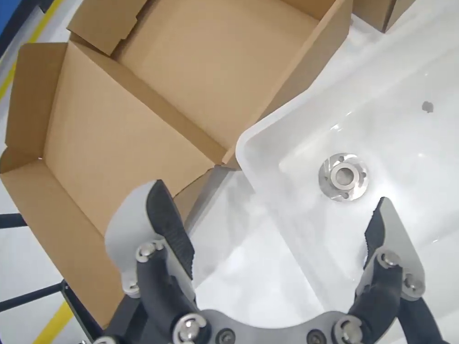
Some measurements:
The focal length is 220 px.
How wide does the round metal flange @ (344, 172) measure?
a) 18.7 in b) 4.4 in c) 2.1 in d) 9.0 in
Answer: c
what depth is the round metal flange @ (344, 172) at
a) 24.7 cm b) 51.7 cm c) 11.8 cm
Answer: a
